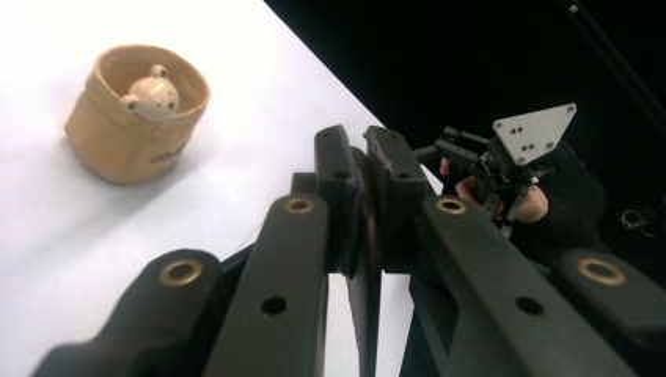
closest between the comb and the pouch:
The comb
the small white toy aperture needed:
1 inch
